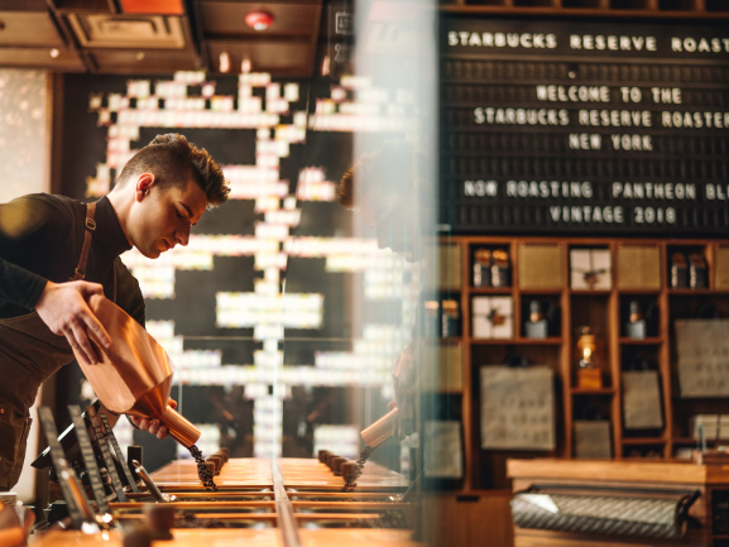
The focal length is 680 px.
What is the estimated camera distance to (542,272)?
3293 mm

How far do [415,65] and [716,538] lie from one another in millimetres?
2120

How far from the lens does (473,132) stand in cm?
309

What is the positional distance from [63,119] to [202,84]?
0.80 metres

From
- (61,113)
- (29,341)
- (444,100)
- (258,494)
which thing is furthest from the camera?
(61,113)

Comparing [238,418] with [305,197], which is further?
[238,418]

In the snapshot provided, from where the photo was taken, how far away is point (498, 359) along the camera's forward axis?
3.43m

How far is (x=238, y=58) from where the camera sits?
3.85m

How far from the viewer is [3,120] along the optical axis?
3778 millimetres

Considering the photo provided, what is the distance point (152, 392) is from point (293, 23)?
3116 mm

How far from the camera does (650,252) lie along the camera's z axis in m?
3.32

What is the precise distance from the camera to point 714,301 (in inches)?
136

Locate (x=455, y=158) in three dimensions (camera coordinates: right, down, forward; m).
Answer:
(0.40, -0.51, 3.04)

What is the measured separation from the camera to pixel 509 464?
7.96ft

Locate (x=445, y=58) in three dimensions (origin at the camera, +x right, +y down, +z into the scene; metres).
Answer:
(0.05, -0.14, 0.46)

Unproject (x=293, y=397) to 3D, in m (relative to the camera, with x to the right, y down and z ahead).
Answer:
(-0.13, 0.23, 1.29)

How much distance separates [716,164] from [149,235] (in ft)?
8.62

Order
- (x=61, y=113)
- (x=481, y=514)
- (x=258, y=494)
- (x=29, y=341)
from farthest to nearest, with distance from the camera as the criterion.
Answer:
(x=61, y=113), (x=481, y=514), (x=29, y=341), (x=258, y=494)

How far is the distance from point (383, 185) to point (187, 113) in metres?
3.55

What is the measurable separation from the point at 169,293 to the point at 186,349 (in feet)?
1.49

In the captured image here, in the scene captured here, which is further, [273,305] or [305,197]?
[273,305]

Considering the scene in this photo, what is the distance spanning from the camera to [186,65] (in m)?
3.79
